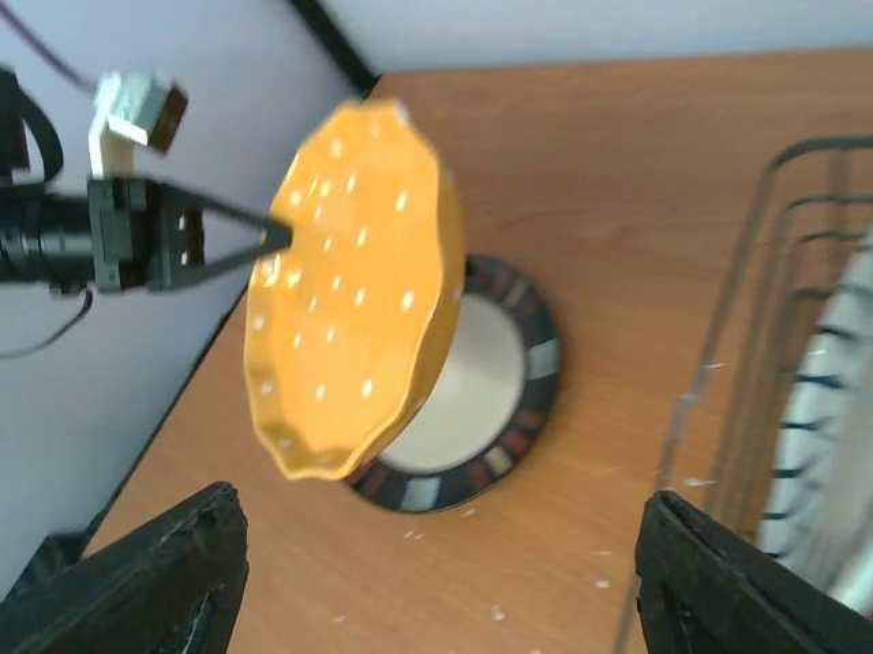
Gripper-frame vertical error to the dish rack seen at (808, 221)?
Go 3.4 centimetres down.
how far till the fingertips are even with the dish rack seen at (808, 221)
29.4 centimetres or so.
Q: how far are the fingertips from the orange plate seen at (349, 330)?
18.8 centimetres, roughly.
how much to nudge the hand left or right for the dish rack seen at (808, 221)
25.4 centimetres right.
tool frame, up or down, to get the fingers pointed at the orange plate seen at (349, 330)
It's down.
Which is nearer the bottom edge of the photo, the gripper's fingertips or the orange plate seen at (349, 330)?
The gripper's fingertips are closer to the bottom edge than the orange plate seen at (349, 330).
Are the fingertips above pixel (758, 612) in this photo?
Yes.
